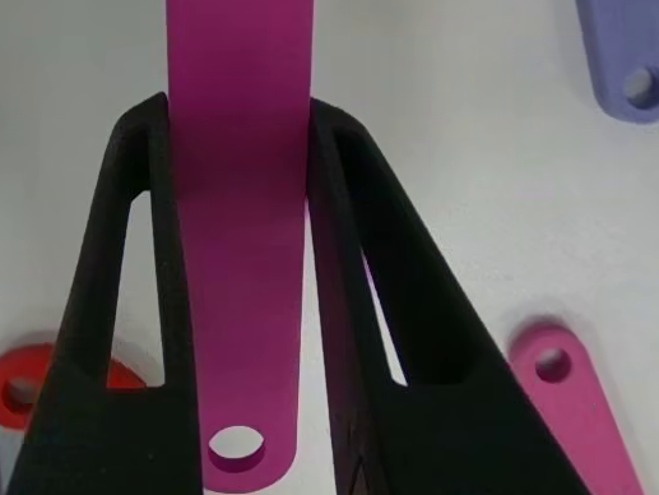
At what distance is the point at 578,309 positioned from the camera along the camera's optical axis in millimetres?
222

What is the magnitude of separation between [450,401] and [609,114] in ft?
0.47

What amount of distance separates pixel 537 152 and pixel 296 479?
10.2cm

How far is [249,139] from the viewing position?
0.12 m

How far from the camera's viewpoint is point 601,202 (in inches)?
8.48

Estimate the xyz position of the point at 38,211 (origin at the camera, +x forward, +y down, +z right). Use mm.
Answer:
(195, -9, -72)

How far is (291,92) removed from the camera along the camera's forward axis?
11.7cm

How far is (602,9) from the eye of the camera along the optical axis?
196mm

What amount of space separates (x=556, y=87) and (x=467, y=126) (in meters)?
0.02

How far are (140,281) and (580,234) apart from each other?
4.29 inches

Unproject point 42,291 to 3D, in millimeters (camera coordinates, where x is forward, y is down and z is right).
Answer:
(200, 11, -72)

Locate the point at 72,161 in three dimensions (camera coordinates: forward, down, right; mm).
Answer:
(193, -21, -63)

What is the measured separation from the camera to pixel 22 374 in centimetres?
19.4

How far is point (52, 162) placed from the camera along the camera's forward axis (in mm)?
192

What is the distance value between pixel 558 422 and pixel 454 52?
0.10 meters

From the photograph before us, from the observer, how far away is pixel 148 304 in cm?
20.3

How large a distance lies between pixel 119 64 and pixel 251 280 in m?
0.09

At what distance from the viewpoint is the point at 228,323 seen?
0.431 ft
